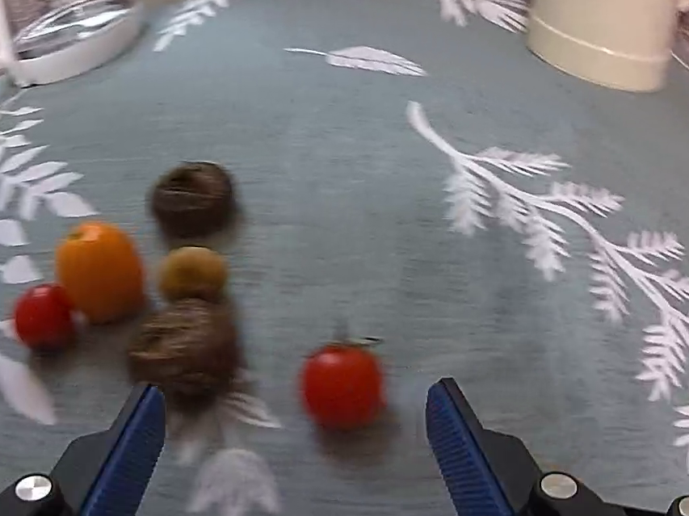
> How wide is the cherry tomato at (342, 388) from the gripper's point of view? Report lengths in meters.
0.025 m or so.
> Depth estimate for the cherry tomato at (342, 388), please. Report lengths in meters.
Maybe 0.142 m.
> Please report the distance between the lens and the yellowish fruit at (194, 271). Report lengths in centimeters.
That's 18.6 cm.
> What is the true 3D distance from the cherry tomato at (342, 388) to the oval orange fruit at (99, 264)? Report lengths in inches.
About 4.0 in apart.
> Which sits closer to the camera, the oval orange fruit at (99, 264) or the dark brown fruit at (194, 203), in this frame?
The oval orange fruit, I think.
